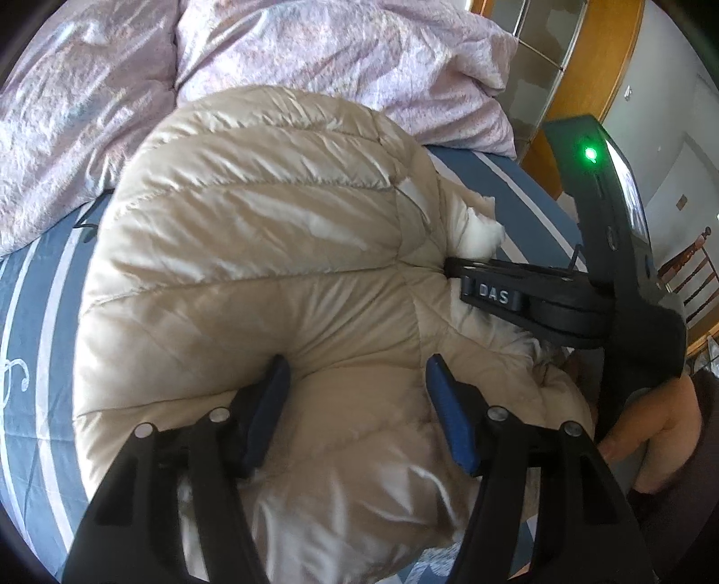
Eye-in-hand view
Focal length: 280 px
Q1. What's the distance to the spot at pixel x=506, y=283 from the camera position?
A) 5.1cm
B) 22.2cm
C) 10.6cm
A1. C) 10.6cm

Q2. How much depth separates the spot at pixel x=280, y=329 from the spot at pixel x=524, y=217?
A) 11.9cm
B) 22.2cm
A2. B) 22.2cm

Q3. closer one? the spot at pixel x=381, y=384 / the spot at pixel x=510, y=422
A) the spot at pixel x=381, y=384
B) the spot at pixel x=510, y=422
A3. B) the spot at pixel x=510, y=422

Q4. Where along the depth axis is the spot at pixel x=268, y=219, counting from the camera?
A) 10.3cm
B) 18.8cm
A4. A) 10.3cm

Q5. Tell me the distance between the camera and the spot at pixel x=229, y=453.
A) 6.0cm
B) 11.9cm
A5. A) 6.0cm

